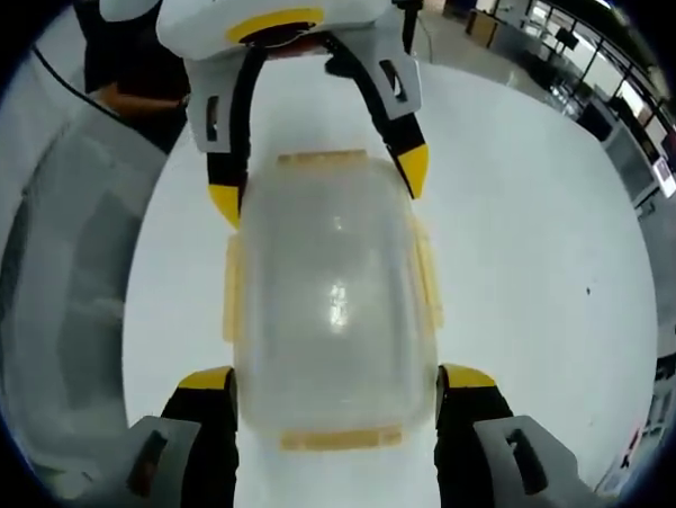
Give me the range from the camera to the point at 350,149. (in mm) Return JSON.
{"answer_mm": 252}

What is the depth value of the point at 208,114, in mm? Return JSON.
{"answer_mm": 102}

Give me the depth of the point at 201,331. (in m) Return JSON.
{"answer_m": 0.180}

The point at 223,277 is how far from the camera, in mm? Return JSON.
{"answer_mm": 198}

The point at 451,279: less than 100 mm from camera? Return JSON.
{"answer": false}

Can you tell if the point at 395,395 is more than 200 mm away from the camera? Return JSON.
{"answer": false}

